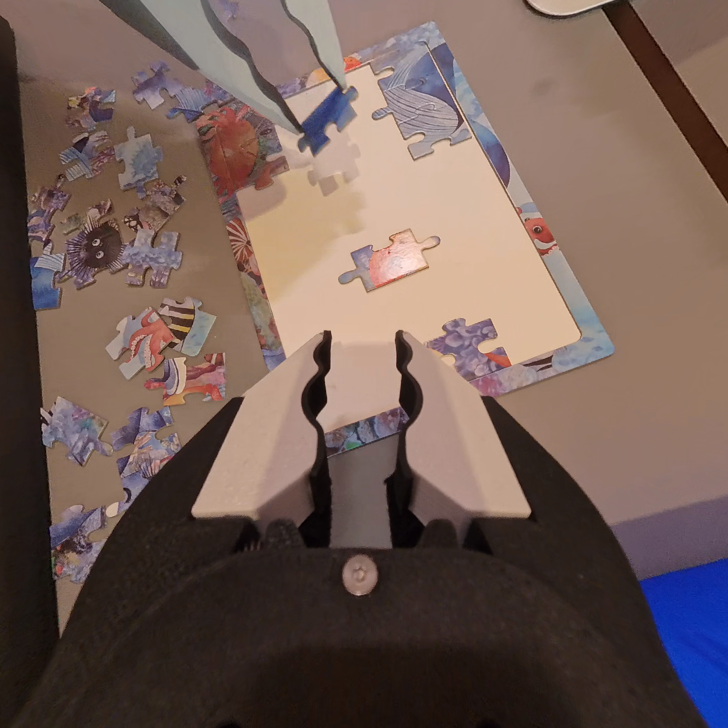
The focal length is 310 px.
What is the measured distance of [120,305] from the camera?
23.8cm

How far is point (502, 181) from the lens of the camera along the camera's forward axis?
0.221 m

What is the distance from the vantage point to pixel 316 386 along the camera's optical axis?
10.1cm

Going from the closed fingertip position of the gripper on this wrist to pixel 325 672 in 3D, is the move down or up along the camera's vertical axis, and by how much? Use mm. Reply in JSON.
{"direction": "down", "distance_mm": 55}

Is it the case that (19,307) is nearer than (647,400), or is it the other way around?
(647,400)

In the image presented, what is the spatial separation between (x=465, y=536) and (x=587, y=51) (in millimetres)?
356

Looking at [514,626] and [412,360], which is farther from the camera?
[412,360]

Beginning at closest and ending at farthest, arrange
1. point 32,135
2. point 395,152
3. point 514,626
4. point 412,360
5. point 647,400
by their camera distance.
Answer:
point 514,626 → point 412,360 → point 647,400 → point 395,152 → point 32,135

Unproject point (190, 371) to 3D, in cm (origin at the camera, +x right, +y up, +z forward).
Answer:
(-12.5, -0.5, 22.0)

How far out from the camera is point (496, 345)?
0.658 feet

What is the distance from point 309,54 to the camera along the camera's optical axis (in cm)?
26.2

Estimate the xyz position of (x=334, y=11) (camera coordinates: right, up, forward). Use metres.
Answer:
(-0.026, 0.310, 0.268)

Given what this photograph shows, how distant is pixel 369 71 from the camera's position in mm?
253

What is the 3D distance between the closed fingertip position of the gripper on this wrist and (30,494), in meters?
0.255

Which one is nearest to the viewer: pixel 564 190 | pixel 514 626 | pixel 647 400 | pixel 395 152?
pixel 514 626

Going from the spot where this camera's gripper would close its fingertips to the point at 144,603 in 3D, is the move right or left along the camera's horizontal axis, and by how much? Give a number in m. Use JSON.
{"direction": "left", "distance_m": 0.036}

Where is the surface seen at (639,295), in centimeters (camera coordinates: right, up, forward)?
(17.7, 4.4, 19.6)

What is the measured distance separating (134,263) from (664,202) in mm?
386

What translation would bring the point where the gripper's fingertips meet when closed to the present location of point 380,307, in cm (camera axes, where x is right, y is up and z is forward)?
(1.1, 2.5, 6.2)

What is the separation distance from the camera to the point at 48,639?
0.628 ft

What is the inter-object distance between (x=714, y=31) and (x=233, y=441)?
0.419m

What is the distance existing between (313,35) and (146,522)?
227mm

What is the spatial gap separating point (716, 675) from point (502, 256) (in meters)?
0.210

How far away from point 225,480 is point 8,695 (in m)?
0.265

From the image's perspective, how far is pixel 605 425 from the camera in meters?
0.184

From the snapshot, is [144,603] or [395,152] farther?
[395,152]

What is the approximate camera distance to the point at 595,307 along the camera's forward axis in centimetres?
19.8
